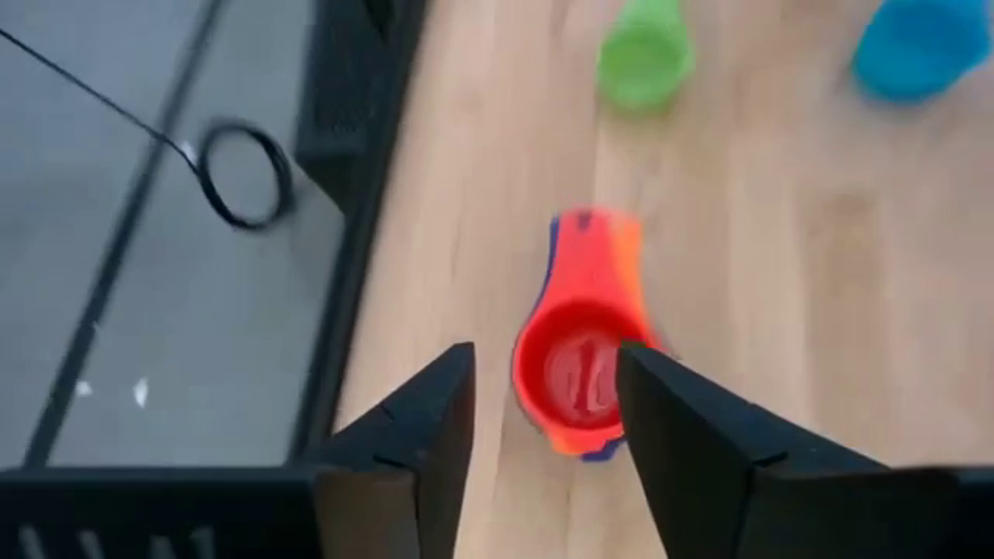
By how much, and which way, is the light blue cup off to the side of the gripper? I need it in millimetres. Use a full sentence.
Laterally, the light blue cup lies away from the gripper tips by 287 millimeters right.
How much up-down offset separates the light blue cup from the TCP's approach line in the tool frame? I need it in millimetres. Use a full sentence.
Aligning the fingers with the light blue cup, as seen in the wrist camera, takes a vertical move of 100 millimeters up.
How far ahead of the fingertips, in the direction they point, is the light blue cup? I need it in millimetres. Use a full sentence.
The light blue cup lies ahead of the gripper tips, along the gripper axis, by 292 millimeters.
